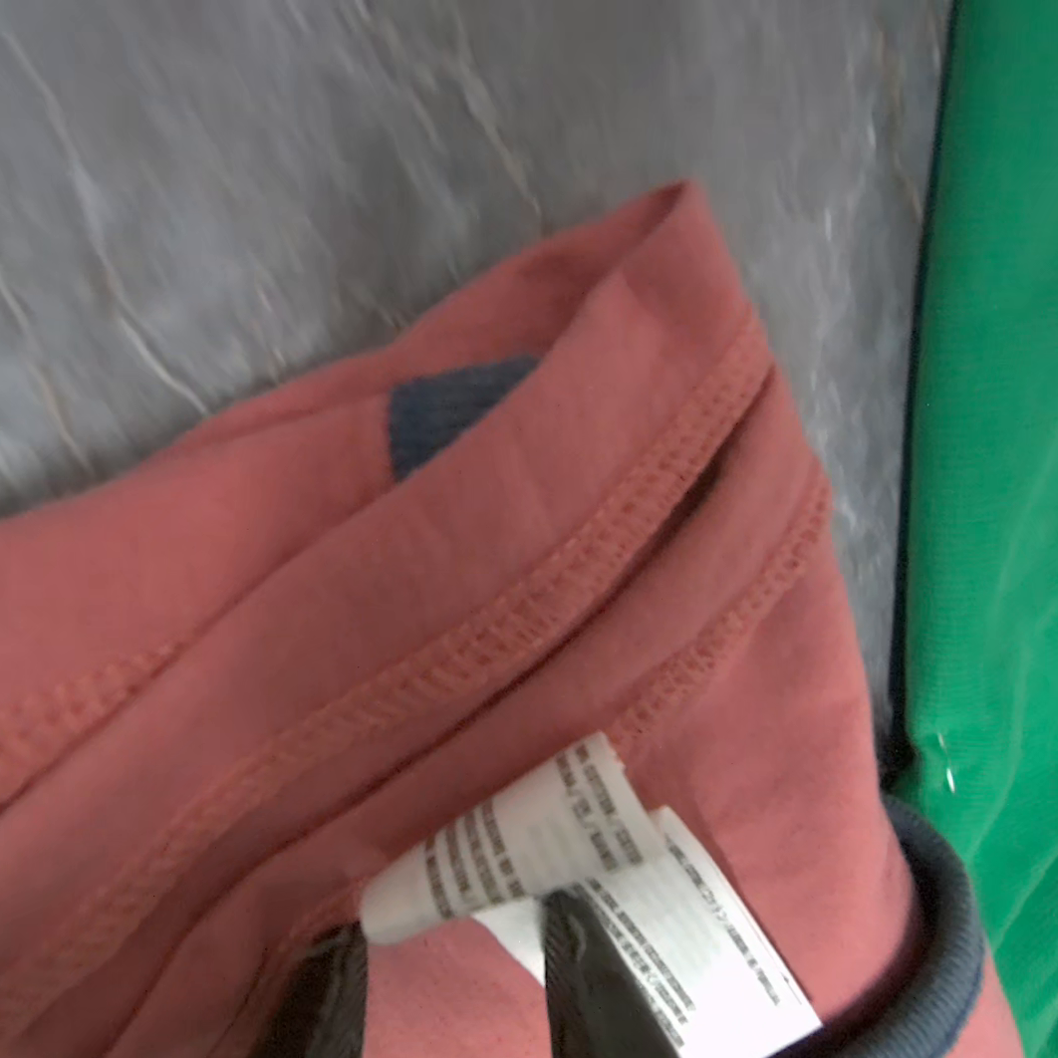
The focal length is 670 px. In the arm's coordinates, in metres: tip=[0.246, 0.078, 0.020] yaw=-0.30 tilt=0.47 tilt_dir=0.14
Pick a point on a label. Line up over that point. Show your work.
Label: pixel (587, 865)
Going straight down, the gripper lands at: (436, 925)
Offset right in the image ≈ 0.013 m
Offset up in the image ≈ 0.020 m
Image right, in the arm's axes = (cos(yaw), sin(yaw)) = (cos(-0.30), sin(-0.30)) = (0.955, -0.296)
Image up, in the arm's axes = (-sin(yaw), cos(yaw)) = (0.296, 0.955)
Move = offset right · image right + offset up · image up = 0.013 · (0.955, -0.296) + 0.020 · (0.296, 0.955) = (0.018, 0.015) m
Target = tip + move = (0.246, 0.078) + (0.018, 0.015) = (0.264, 0.093) m
Distance to move = √(0.018² + 0.015²) = 0.023 m
Lined up to begin with (within 0.02 m)? 0.023 ≥ 0.02, so no
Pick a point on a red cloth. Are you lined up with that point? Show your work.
Red cloth: pixel (20, 725)
Going straight down, the gripper lands at: (436, 925)
Offset right in the image ≈ -0.047 m
Offset up in the image ≈ 0.042 m
Image right, in the arm's axes = (cos(yaw), sin(yaw)) = (cos(-0.30), sin(-0.30)) = (0.955, -0.296)
Image up, in the arm's axes = (-sin(yaw), cos(yaw)) = (0.296, 0.955)
Move = offset right · image right + offset up · image up = -0.047 · (0.955, -0.296) + 0.042 · (0.296, 0.955) = (-0.032, 0.054) m
Target = tip + move = (0.246, 0.078) + (-0.032, 0.054) = (0.214, 0.132) m
Distance to move = √((-0.032)² + 0.054²) = 0.063 m
Lined up (within 0.02 m)? 0.063 ≥ 0.02, so no
